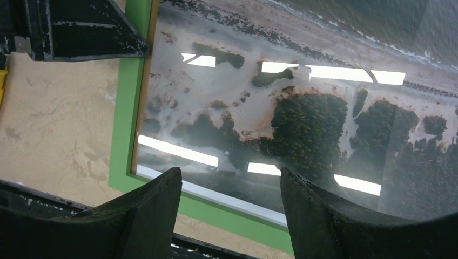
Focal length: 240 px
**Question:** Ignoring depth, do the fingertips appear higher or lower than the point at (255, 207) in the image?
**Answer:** higher

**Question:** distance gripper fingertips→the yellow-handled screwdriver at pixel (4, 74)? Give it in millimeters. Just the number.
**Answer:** 301

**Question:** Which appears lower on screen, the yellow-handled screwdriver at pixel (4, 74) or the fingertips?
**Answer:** the fingertips

